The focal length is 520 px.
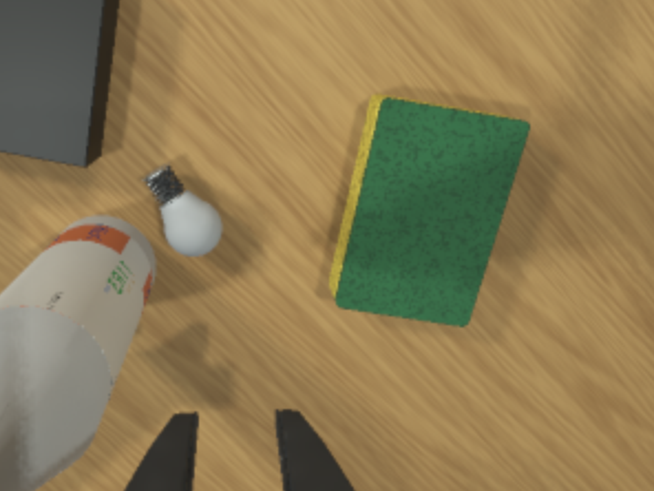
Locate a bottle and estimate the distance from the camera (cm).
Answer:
(12, 408), 14.7 cm

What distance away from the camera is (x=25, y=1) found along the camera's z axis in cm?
20.2

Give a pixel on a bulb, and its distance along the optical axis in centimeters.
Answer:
(184, 213), 25.3 centimeters

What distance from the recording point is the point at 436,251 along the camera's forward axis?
0.28 metres

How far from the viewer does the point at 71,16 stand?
8.18 inches

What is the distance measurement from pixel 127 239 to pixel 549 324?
0.25 metres

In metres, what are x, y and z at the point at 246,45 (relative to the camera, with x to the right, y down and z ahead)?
(-0.041, -0.102, 0.252)

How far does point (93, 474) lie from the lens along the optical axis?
1.093ft

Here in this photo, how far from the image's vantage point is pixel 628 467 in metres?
0.39

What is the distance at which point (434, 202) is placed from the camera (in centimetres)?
26.9

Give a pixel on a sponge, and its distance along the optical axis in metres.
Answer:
[425, 209], 0.270 metres

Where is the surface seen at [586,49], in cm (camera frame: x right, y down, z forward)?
(13.0, -10.1, 28.0)

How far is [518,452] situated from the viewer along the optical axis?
370mm

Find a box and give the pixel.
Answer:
(16, 45)

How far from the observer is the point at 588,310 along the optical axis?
338 millimetres
